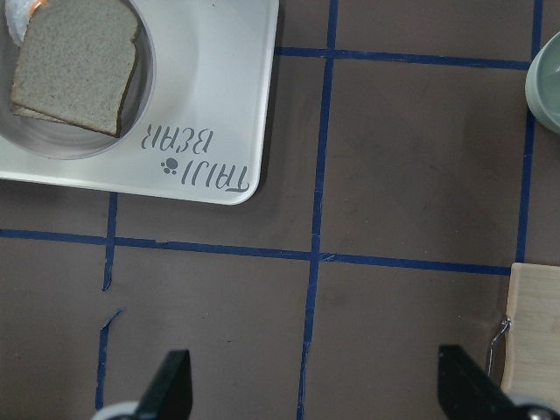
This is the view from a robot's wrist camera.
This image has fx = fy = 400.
From where the fingers are now, what move reaches the bread seen at x=76, y=59? Give all three directions. Measure in millimeters. Use a full sentence.

Using the gripper's own axes, the move from the fingertips to the bread seen at x=76, y=59 is 223 mm left, 189 mm up and 273 mm forward.

